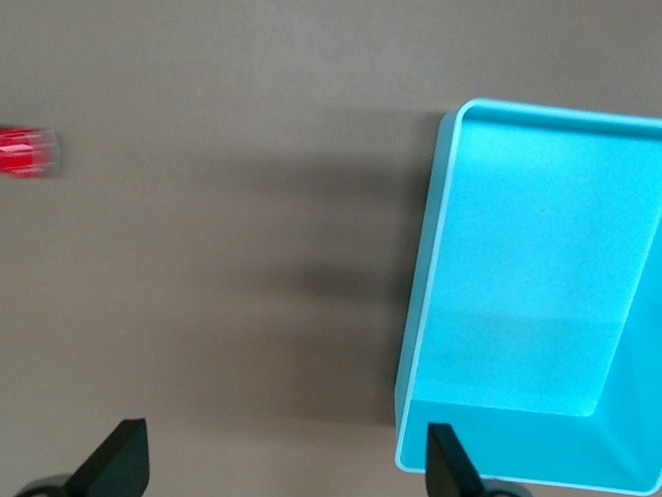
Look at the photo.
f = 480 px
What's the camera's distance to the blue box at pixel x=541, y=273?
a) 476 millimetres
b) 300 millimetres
a)

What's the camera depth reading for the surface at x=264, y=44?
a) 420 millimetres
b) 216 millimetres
a)

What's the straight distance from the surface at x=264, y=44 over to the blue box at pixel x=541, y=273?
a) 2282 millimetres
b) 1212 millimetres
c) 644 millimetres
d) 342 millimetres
d)

